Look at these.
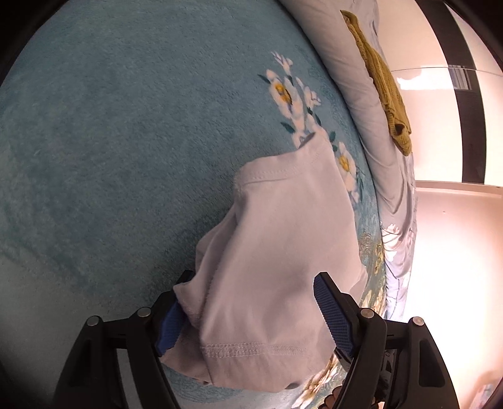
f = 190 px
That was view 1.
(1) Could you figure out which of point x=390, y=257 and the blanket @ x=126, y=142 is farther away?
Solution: Point x=390, y=257.
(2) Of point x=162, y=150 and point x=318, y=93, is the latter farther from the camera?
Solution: Yes.
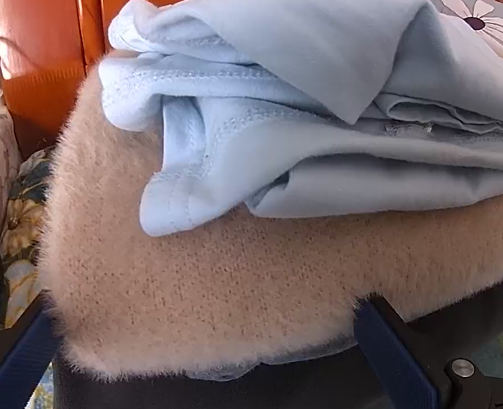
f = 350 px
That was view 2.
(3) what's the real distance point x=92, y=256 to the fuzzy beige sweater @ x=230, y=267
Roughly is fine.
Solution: 42 millimeters.
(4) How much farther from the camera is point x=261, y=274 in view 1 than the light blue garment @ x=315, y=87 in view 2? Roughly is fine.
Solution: 27 millimeters.
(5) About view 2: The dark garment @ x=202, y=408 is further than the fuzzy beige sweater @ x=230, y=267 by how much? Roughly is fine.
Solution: 49 millimeters.
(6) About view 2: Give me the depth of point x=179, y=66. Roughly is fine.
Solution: 97 millimeters.
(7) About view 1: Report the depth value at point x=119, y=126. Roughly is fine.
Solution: 81 millimeters.
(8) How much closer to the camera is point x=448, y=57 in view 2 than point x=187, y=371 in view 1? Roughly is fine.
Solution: 22 millimeters.
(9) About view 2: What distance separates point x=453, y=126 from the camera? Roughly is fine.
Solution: 96 millimeters.
